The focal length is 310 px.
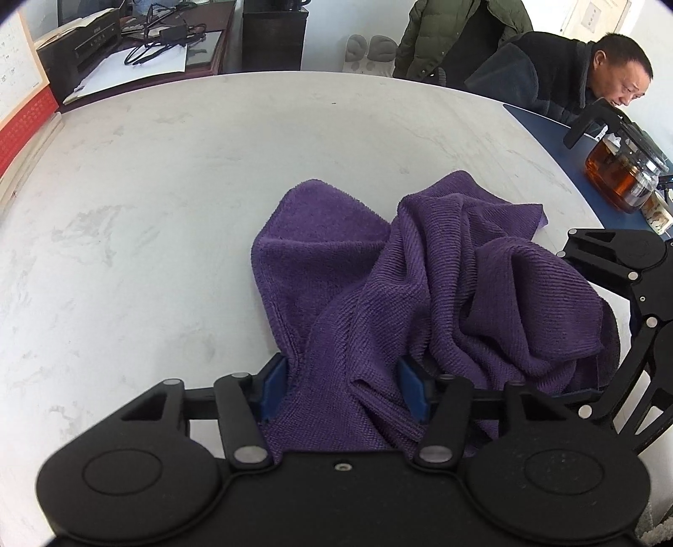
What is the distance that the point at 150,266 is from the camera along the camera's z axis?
0.590 ft

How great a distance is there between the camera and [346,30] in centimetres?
132.6

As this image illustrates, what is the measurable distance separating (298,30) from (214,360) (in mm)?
1572

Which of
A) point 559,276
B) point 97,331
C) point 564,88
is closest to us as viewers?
point 559,276

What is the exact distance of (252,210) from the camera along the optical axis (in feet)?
0.712

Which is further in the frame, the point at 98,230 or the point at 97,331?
the point at 98,230

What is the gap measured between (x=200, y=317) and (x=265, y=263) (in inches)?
2.01

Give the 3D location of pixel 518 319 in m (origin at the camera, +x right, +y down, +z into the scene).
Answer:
(0.084, 0.015, 0.133)

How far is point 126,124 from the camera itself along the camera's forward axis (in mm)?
258

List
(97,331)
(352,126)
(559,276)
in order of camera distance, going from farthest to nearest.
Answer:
(352,126), (97,331), (559,276)

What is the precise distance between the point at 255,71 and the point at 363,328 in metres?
1.604

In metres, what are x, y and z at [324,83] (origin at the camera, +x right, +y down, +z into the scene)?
(-0.026, -0.270, 0.349)

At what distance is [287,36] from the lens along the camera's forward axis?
3.639ft

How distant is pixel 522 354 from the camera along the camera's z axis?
0.133 metres

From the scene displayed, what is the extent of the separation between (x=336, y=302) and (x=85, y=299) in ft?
0.561

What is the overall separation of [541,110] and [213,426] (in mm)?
995

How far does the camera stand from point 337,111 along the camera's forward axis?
0.311 m

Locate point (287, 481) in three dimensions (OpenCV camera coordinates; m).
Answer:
(-0.011, 0.037, 0.051)

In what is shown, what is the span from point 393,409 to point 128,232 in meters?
0.213

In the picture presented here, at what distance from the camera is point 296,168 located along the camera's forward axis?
0.813 feet

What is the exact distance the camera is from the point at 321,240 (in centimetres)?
20.2

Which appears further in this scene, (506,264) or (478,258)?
(478,258)

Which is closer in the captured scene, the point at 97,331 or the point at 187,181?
the point at 97,331
